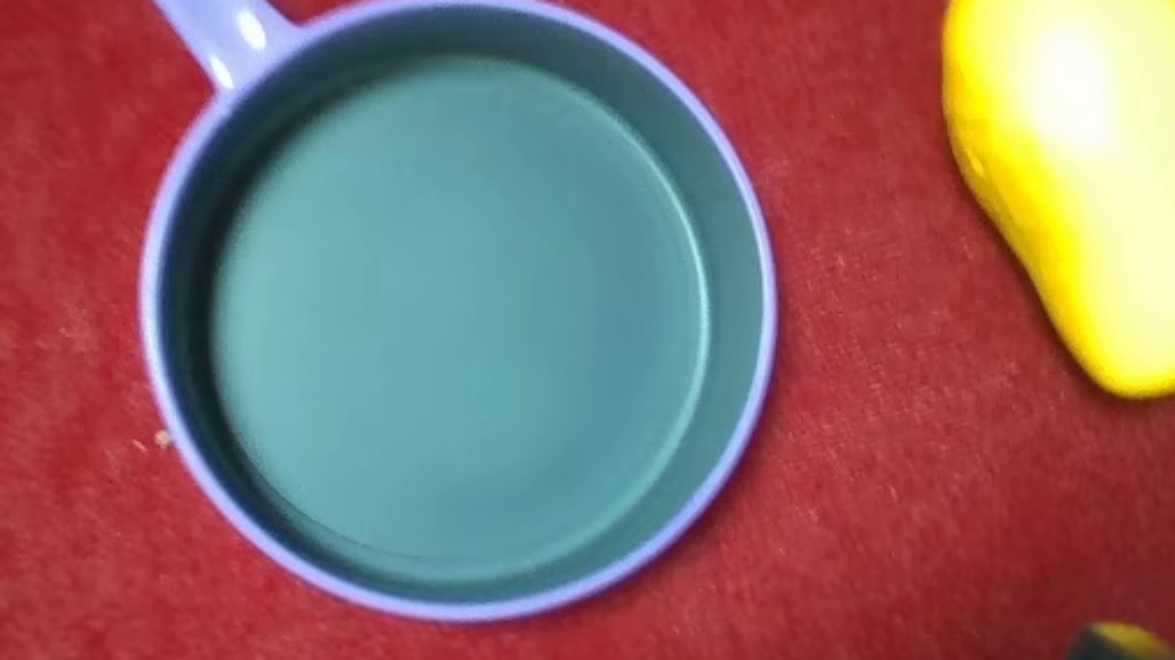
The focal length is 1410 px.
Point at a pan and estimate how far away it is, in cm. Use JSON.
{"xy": [460, 303], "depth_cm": 35.8}
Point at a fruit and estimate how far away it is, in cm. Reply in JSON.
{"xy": [1083, 142], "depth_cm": 33.2}
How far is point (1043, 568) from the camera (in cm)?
37.6
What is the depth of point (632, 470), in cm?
35.9
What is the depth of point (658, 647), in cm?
36.2
